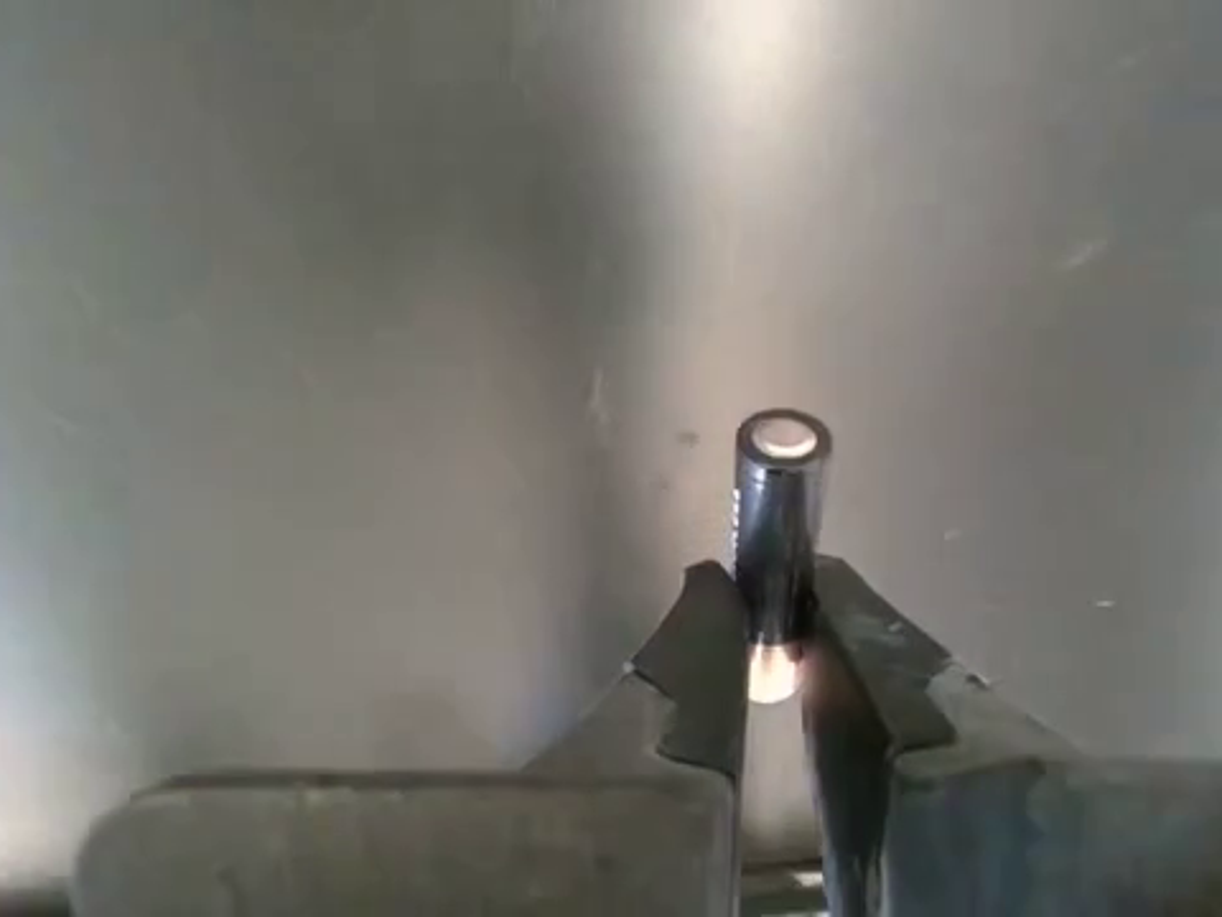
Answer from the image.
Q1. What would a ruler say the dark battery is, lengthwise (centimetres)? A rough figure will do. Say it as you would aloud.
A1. Three centimetres.

